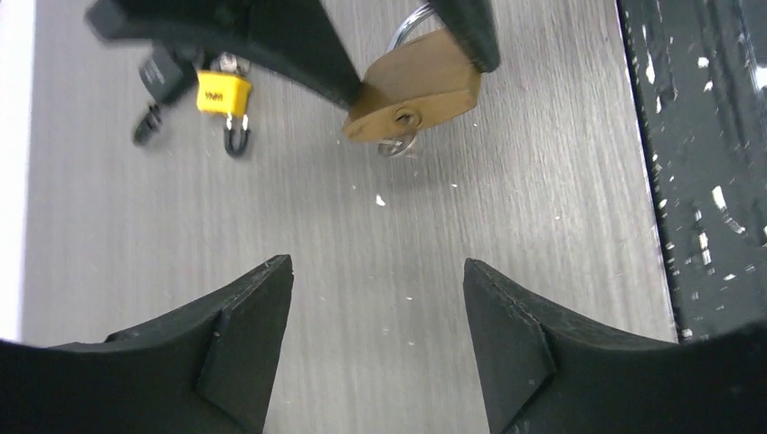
- With the camera as the reference point, is the small yellow padlock near <224, 88> farther or closer than the brass padlock near <421, 81>?
= farther
- What horizontal direction in the frame should the small yellow padlock near <224, 88> be shifted so that it lines up with the gripper?
= right
- Compared with the small yellow padlock near <224, 88>, is the brass padlock near <421, 81> on the right or the left in the picture?
= right
